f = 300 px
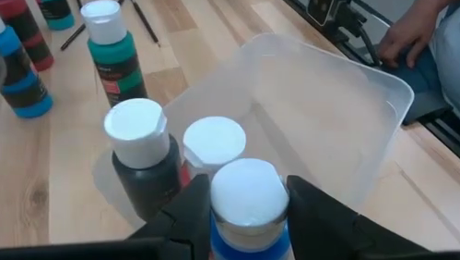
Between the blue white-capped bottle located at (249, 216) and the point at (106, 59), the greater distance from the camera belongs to the point at (106, 59).
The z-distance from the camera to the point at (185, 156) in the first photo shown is 119 millimeters.
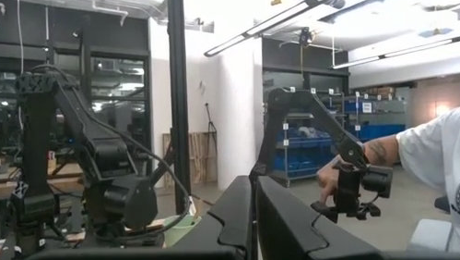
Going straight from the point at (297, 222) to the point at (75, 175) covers 2151 millimeters.
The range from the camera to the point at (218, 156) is 4796 millimeters.
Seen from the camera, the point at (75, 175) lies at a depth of 1940 millimeters.
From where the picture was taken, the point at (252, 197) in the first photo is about 94 millimeters away.
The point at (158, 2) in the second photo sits 4094 millimeters from the camera.
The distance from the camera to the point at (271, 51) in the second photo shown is 5289 millimeters.
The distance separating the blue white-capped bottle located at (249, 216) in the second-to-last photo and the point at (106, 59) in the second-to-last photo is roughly 180 millimeters.
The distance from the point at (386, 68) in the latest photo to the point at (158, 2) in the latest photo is 4007 millimeters.
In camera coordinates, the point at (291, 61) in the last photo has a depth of 5380 millimeters.
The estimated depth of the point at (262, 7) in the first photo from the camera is 423 millimeters.
